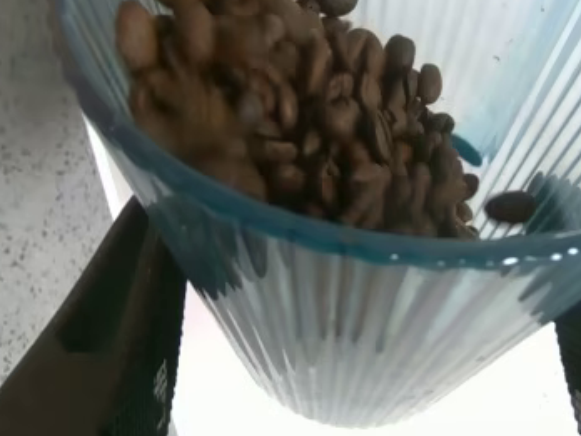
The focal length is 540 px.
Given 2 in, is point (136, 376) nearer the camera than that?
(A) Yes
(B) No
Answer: B
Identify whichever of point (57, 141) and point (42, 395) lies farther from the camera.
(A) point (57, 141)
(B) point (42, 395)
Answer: A
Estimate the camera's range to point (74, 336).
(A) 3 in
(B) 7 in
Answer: A
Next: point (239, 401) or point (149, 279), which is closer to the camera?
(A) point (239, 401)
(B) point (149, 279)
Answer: B
